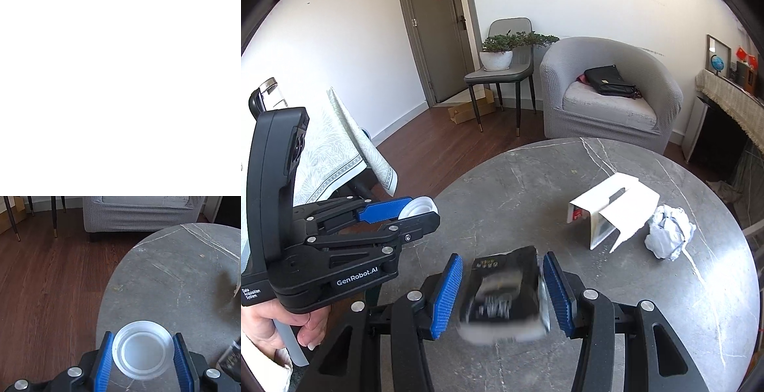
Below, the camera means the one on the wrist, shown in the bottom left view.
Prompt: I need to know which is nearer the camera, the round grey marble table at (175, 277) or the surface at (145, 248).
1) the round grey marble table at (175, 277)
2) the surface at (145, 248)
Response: 1) the round grey marble table at (175, 277)

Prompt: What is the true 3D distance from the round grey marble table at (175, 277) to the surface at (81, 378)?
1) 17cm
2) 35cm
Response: 1) 17cm

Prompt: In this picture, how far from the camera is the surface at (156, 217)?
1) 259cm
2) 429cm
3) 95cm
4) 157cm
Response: 3) 95cm

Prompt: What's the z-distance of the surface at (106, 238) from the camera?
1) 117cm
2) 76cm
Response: 1) 117cm

